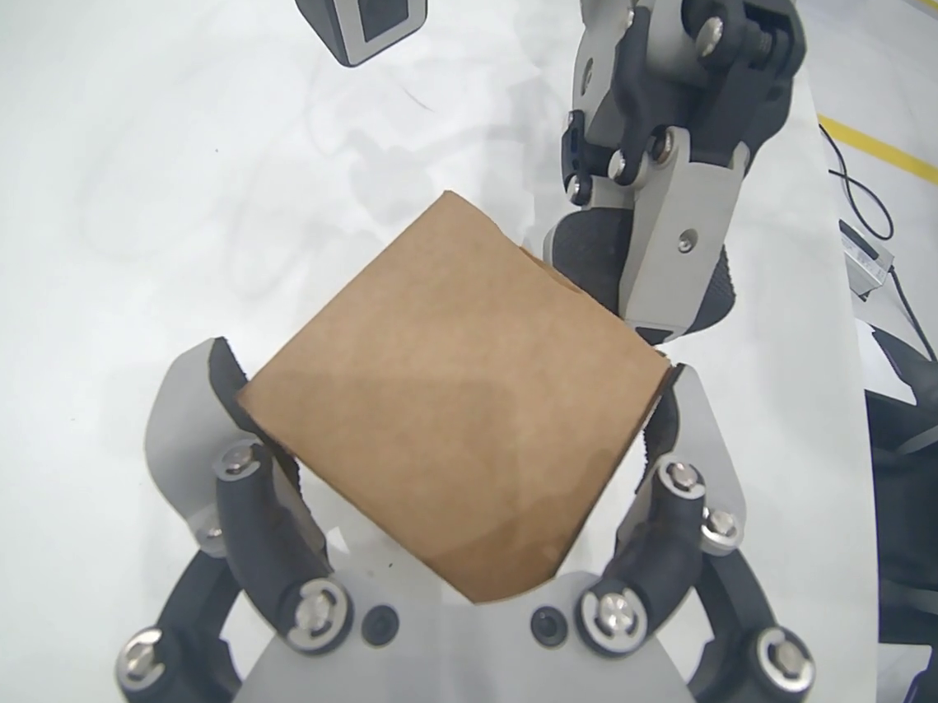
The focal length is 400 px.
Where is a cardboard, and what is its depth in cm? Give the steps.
Pixel: (463, 394)
Edges: (342, 291), (594, 502)
Size in the image = √((594 − 342)² + (502 − 291)²) = 329 px
Actual size ≈ 8.2 cm
Depth = focal length × actual size / size in the image = 400 × 8.2 / 329 = 10.0 cm
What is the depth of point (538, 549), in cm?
8.8
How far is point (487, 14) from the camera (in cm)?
26.4
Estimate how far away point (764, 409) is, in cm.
20.7
